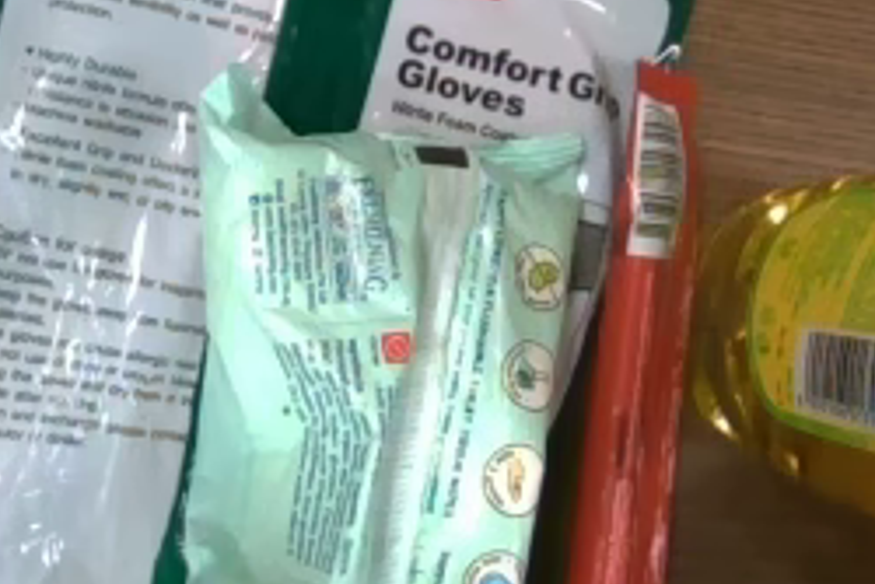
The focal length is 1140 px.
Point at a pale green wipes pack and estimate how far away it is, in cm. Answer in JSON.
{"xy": [390, 239], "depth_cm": 19.5}
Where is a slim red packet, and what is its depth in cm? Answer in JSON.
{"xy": [624, 501], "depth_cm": 23.2}
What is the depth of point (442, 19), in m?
0.224
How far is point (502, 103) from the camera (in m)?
0.227
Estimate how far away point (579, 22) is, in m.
0.232
